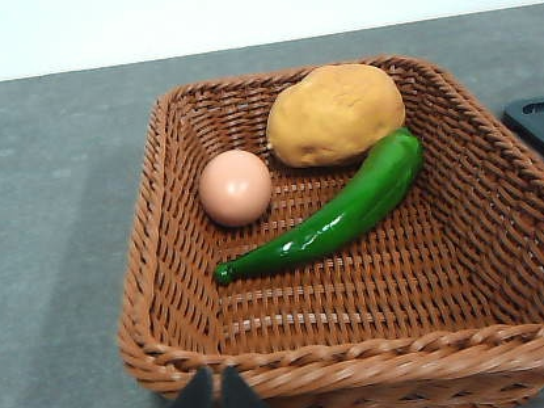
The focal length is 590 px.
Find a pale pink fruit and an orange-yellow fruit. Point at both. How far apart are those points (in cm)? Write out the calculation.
Pale pink fruit: at (233, 186), depth ≈ 33.7 cm
Orange-yellow fruit: at (337, 114), depth ≈ 36.5 cm
Gap in the image plane ≈ 7.9 cm
Depth gap = 36.5 - 33.7 = 2.8 cm
Total distance = √(gap in the image plane² + depth gap²) = √(7.9² + 2.8²) = 8.4 cm
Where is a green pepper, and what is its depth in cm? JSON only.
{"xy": [332, 219], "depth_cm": 31.6}
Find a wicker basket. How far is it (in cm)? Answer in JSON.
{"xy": [182, 361], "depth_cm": 20.3}
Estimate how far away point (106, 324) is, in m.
0.32
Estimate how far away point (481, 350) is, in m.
0.19
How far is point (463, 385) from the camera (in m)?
0.23
